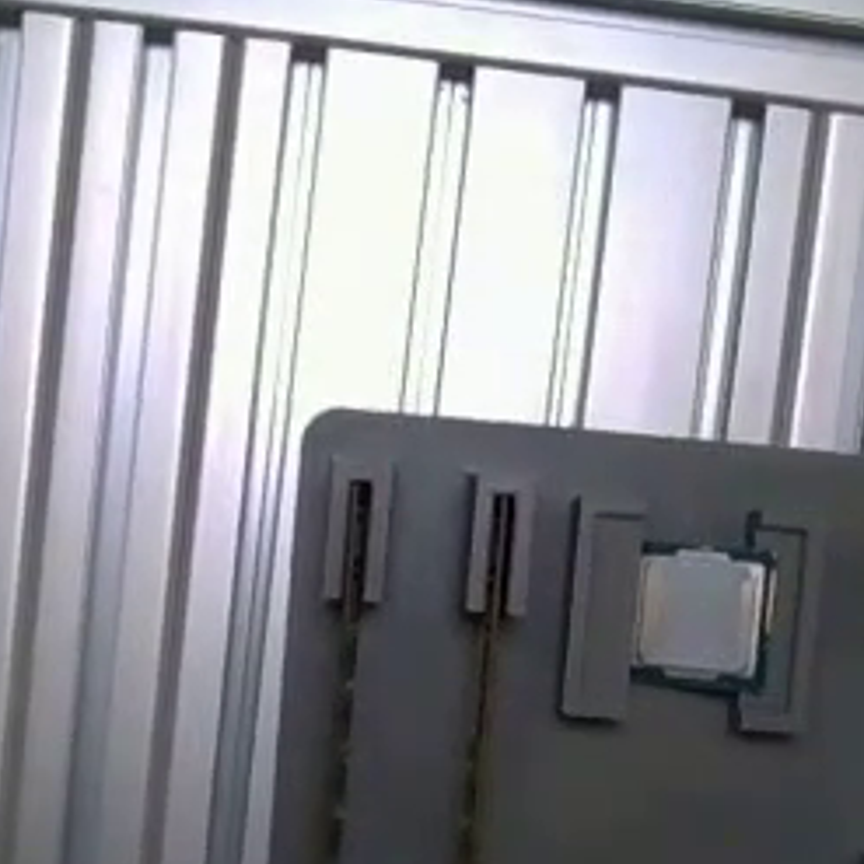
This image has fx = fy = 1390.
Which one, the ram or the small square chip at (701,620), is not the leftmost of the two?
The small square chip.
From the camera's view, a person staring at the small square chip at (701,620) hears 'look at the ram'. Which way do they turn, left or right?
Left.
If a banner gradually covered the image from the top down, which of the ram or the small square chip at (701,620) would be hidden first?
The small square chip.
